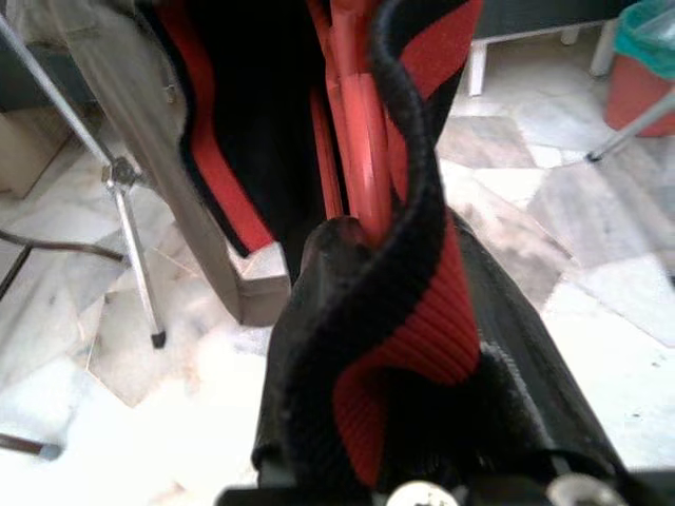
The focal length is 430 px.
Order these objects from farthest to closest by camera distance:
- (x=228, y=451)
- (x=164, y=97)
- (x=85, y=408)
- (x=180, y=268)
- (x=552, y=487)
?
1. (x=180, y=268)
2. (x=85, y=408)
3. (x=228, y=451)
4. (x=164, y=97)
5. (x=552, y=487)

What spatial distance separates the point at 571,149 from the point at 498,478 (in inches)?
51.12

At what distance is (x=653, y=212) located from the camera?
993 mm

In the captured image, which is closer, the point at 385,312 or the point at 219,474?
the point at 385,312

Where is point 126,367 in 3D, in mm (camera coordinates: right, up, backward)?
(-466, -255, -928)

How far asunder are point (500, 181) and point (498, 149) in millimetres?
139

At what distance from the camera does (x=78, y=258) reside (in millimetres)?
1178

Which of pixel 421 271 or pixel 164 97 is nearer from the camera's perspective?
pixel 421 271

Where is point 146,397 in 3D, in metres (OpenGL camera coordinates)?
(-0.398, -0.302, -0.874)

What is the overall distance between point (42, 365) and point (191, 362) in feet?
1.193

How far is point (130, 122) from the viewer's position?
23.33 inches

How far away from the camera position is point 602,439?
7.1 centimetres

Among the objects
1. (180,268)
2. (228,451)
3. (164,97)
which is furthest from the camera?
(180,268)

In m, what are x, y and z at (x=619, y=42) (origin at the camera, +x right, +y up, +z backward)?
(0.703, 0.524, -1.067)

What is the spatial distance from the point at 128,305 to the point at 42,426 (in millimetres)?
297

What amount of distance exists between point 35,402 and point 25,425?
0.048 metres

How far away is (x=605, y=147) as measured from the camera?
106.0 centimetres

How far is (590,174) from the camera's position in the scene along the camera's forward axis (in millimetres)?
1098

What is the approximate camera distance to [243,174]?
118 millimetres

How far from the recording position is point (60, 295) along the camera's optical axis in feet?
3.602

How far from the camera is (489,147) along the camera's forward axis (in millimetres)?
1222

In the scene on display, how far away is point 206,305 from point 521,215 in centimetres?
78.8

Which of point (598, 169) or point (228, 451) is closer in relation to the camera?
point (228, 451)
